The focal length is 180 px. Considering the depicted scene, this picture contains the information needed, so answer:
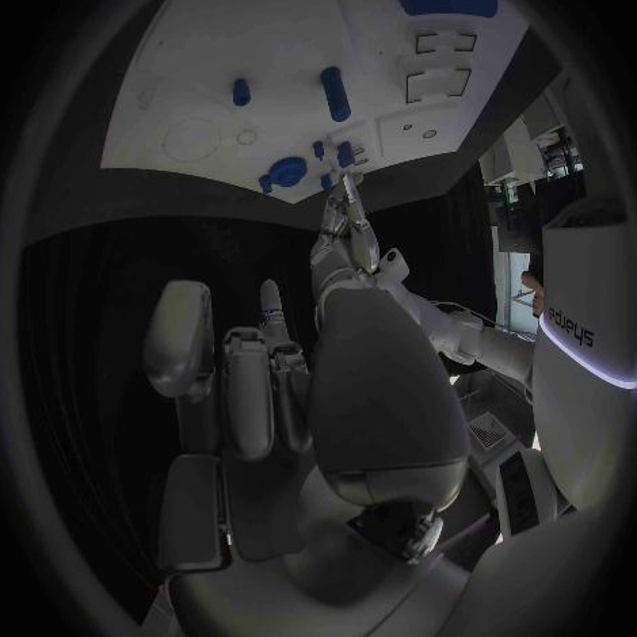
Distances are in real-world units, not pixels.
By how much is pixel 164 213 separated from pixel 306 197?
316 millimetres

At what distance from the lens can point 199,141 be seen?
13.4 centimetres

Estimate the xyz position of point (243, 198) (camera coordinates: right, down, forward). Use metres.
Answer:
(-0.149, -0.192, 0.314)

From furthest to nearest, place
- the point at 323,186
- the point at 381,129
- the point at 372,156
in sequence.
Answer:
the point at 323,186 → the point at 372,156 → the point at 381,129

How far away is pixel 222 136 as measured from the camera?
0.144 m

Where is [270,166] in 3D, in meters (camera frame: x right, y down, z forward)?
(-0.073, -0.187, 0.236)

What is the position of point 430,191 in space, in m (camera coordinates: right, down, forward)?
(0.395, -0.357, 0.512)

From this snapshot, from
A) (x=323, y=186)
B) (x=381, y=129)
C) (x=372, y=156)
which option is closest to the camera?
(x=381, y=129)

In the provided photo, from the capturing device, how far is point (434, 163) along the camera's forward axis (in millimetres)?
307

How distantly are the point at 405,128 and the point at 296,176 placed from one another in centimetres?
17.8

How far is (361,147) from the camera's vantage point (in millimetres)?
227

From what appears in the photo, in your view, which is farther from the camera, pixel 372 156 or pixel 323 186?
pixel 323 186

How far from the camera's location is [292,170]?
0.796ft

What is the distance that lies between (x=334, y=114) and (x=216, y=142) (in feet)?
0.450

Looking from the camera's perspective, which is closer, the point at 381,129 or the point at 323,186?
the point at 381,129

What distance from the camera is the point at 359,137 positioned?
20.5 centimetres

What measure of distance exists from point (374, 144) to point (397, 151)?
0.193ft

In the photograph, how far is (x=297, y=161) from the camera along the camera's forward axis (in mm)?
234

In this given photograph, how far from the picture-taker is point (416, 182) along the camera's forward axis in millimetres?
425

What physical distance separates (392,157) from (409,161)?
65 mm

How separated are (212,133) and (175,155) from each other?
48mm

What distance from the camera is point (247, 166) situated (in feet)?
0.702

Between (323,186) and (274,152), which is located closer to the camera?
(274,152)
